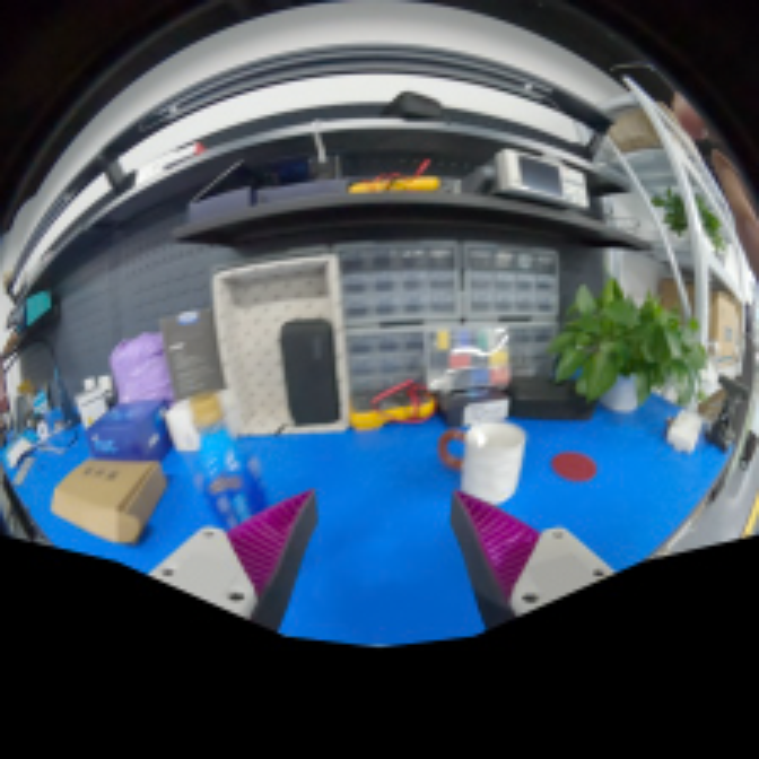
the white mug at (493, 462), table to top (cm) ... 9.8
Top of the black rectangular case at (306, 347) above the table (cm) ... 21.7
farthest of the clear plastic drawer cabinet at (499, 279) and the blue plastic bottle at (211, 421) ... clear plastic drawer cabinet
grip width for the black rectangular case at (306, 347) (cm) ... 10.3
